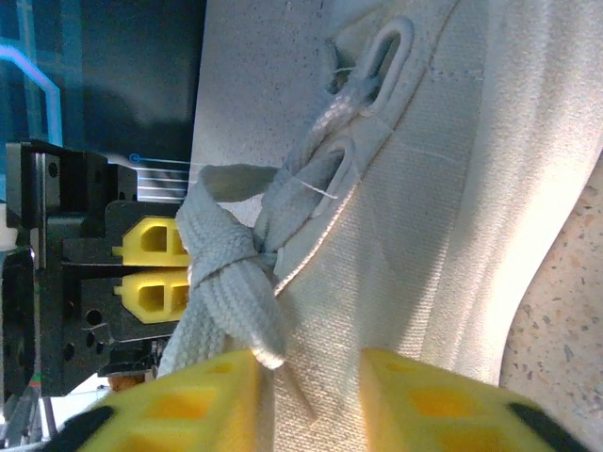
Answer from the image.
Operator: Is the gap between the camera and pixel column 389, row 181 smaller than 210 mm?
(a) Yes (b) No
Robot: a
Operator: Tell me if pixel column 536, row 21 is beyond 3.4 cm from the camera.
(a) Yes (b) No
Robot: a
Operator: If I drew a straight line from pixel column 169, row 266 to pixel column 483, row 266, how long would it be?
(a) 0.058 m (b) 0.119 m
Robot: b
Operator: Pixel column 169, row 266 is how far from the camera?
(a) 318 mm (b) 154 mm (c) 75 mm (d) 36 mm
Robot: b
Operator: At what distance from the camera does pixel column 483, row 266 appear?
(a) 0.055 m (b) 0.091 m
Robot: b
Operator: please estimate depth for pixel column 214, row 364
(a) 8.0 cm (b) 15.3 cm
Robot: a
